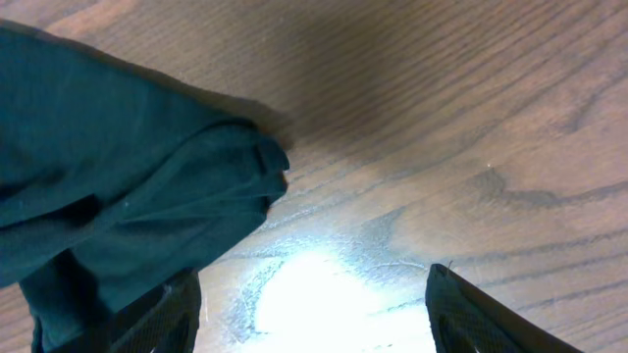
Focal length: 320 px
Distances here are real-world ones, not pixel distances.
how far point (396, 106) from point (375, 74) Around 2.3 cm, point to point.
how far point (102, 228) from point (241, 24) Around 15.9 cm, point to point.
how far point (555, 283) from point (19, 80) Around 35.5 cm, point to point.
Depth to point (375, 74), please. 18.4 cm.
Work out how far point (19, 80) is from the camera's viewpoint. I'd say 21.0 cm.
How far is point (555, 283) from where the picture was taken? Depth: 17.7 cm.
is point (396, 106) closer than 13 cm to the camera
Answer yes or no. no
